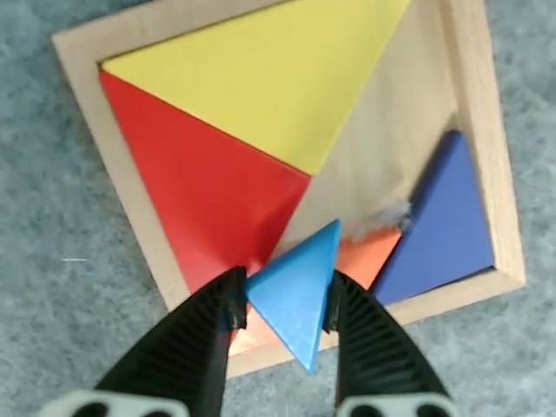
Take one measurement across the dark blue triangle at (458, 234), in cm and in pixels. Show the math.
True size ≈ 3.2 cm
Opposite edges: (410, 214), (492, 249)
Size in the image = √((492 − 410)² + (249 − 214)²) = 89 px
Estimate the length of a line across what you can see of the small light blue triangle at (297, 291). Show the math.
True size ≈ 2.3 cm
Opposite edges: (247, 282), (326, 297)
Size in the image = √((326 − 247)² + (297 − 282)²) = 80 px
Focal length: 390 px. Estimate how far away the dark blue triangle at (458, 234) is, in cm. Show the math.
Depth = focal length × true size / size in the image = 390 × 3.2 / 89 = 14.0 cm
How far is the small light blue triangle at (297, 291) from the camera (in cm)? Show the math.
Depth = focal length × true size / size in the image = 390 × 2.3 / 80 = 11.2 cm
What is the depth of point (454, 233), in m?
0.131
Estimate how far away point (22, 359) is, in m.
0.139
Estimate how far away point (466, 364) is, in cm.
15.5
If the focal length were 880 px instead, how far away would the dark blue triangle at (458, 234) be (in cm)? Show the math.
Depth = focal length × true size / size in the image = 880 × 3.2 / 89 = 31.6 cm
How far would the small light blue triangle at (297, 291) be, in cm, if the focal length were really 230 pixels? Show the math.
Depth = focal length × true size / size in the image = 230 × 2.3 / 80 = 6.6 cm
